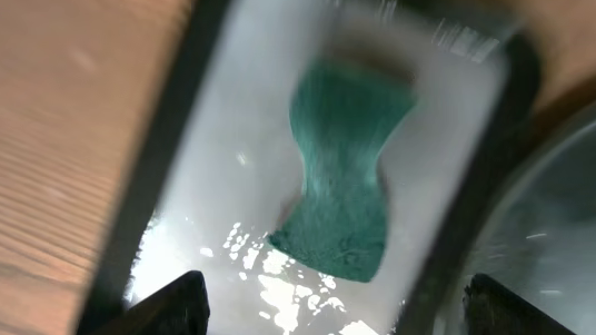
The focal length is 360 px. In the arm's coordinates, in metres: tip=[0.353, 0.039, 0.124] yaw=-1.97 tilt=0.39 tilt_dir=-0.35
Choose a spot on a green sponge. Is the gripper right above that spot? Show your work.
Green sponge: at (351, 104)
Spot straight below the gripper: (338, 210)
Error right in the image ~ 0.007 m
Error up in the image ~ 0.059 m
Image right, in the arm's axes = (cos(yaw), sin(yaw)) = (cos(-1.97), sin(-1.97)) = (-0.389, -0.921)
Image up, in the arm's axes = (-sin(yaw), cos(yaw)) = (0.921, -0.389)
Move = error right * image right + error up * image up = 0.007 * (-0.389, -0.921) + 0.059 * (0.921, -0.389) = (0.052, -0.029) m
Target = tip + move = (0.353, 0.039) + (0.052, -0.029) = (0.405, 0.010) m
Length of the move = sqrt(0.052**2 + (-0.029)**2) = 0.060 m
Lined up (within 0.02 m)? 0.060 >= 0.02, so no
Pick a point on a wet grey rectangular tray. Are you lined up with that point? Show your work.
Wet grey rectangular tray: at (216, 178)
Spot straight below the gripper: (338, 210)
Error right in the image ~ -0.080 m
Error up in the image ~ 0.014 m
Image right, in the arm's axes = (cos(yaw), sin(yaw)) = (cos(-1.97), sin(-1.97)) = (-0.389, -0.921)
Image up, in the arm's axes = (-sin(yaw), cos(yaw)) = (0.921, -0.389)
Move = error right * image right + error up * image up = -0.080 * (-0.389, -0.921) + 0.014 * (0.921, -0.389) = (0.044, 0.068) m
Target = tip + move = (0.353, 0.039) + (0.044, 0.068) = (0.397, 0.107) m
Length of the move = sqrt(0.044**2 + 0.068**2) = 0.081 m
Lined up (within 0.02 m)? 0.081 >= 0.02, so no
